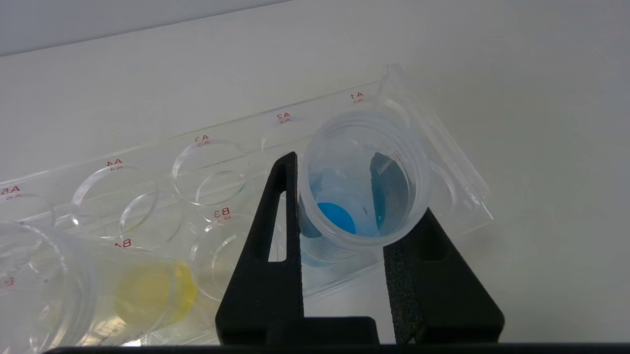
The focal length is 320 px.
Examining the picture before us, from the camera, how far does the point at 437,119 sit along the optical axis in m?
0.25

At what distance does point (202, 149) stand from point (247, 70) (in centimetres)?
8.3

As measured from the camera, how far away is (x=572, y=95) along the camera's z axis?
27.1 cm

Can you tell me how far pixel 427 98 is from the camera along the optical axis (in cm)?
25.9

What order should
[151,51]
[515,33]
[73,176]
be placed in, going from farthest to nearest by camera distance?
[515,33], [151,51], [73,176]

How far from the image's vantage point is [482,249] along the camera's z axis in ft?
0.65

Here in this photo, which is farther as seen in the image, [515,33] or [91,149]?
[515,33]

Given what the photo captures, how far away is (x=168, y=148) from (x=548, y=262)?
0.26 m

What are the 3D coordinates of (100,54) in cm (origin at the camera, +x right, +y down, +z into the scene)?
(-17.5, -9.9, 26.0)

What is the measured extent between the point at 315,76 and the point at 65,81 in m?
0.20

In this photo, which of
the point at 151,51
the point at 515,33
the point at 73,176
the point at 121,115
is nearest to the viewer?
the point at 73,176

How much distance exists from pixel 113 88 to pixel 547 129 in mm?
343

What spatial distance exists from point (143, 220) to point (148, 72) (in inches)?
5.29

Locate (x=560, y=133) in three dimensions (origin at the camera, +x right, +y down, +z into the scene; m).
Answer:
(0.197, -0.032, 0.249)

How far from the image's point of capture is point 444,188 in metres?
0.22

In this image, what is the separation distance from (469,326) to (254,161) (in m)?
0.18

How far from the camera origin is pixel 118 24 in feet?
0.91

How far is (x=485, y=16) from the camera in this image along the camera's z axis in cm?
31.9

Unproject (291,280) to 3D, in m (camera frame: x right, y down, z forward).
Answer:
(-0.005, 0.025, 0.074)

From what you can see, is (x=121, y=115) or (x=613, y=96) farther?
(x=613, y=96)

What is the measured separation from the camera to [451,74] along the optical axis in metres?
0.28

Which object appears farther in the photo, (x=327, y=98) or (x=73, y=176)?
(x=327, y=98)

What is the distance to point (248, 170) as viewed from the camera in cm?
21.5
